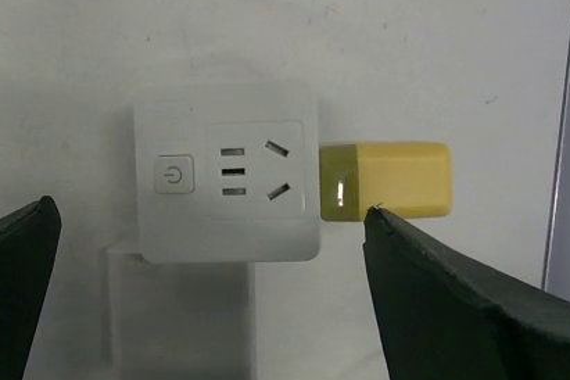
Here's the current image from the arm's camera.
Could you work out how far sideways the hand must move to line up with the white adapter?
right: 5 mm
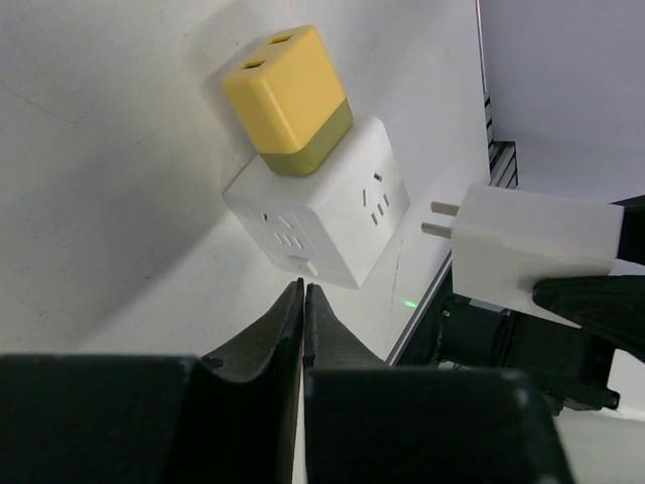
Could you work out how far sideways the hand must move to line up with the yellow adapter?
left: 8 mm
